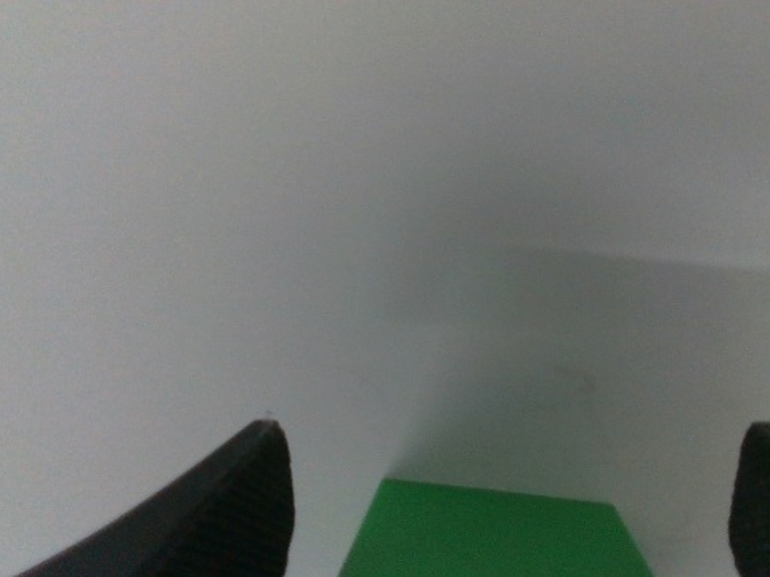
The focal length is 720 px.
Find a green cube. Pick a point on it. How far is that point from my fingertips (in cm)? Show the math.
Where the fingertips would meet: at (512, 480), depth: about 11.9 cm
Green cube: at (502, 539), depth: about 14.4 cm
Forward = object depth - fingertip depth = 14.4 - 11.9 = 2.5 cm
Right of the fingertips: about 0.0 cm
Down from the fingertips: about 1.8 cm
Straight-line distance = sqrt(forward^2 + right^2 + down^2) = sqrt(2.5^2 + 0.0^2 + 1.8^2) = 3.1 cm
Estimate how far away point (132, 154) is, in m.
0.14
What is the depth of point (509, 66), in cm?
14.3
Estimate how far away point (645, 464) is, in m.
0.15
